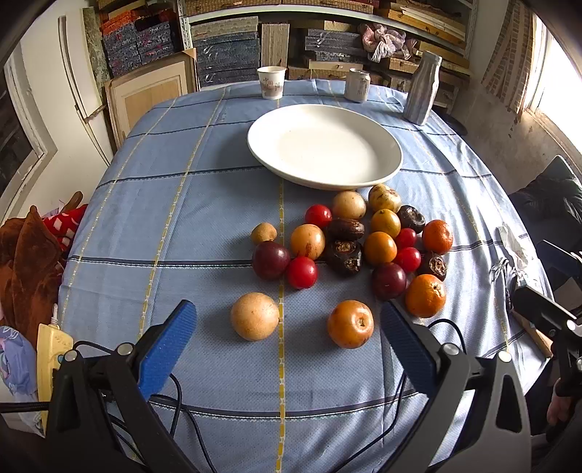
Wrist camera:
depth of the surface at (x=418, y=386) ... 0.062 metres
estimated 3D distance, the surface at (x=121, y=258) to the surface at (x=394, y=114) ... 0.667 metres
the surface at (x=418, y=255) distance from viewpoint ... 0.225 metres
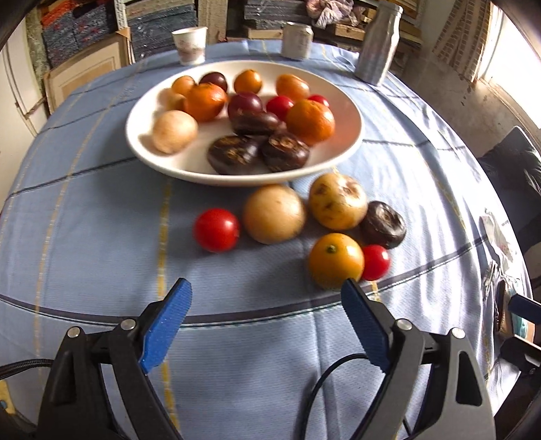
depth of the surface at (x=411, y=98) ... 0.340 metres
estimated 3D distance, the surface at (x=295, y=84) to the surface at (x=411, y=98) ... 0.330 metres
the surface at (x=295, y=84) distance from viewpoint ... 0.214 metres
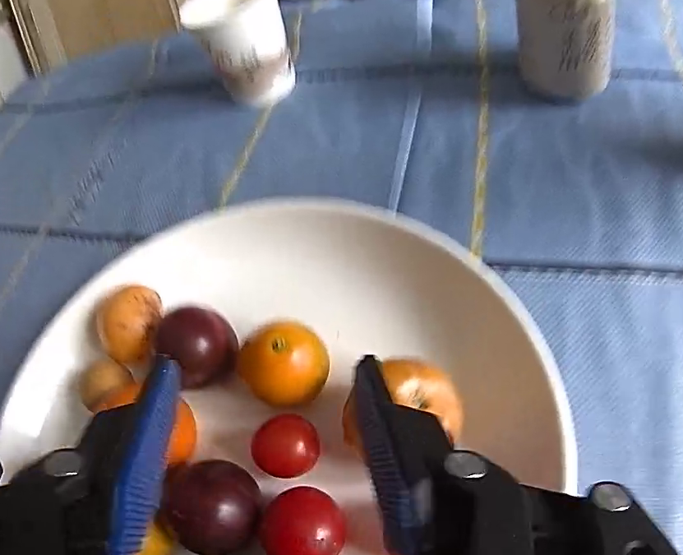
depth of the surface at (x=331, y=259) ... 0.241 metres
estimated 3D distance, the surface at (x=331, y=259) to the surface at (x=6, y=192) ... 0.341 metres
the surface at (x=145, y=282) distance from viewpoint ... 0.251 metres
